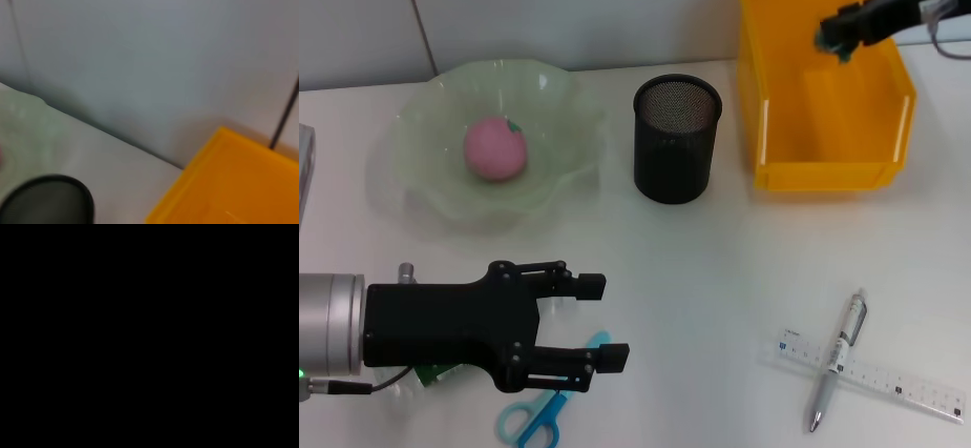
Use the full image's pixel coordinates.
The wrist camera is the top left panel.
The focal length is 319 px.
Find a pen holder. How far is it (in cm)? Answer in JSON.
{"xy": [46, 200], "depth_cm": 29.2}
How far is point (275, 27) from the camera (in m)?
0.28
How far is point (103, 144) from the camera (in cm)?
46.3
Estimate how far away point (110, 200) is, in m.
0.40
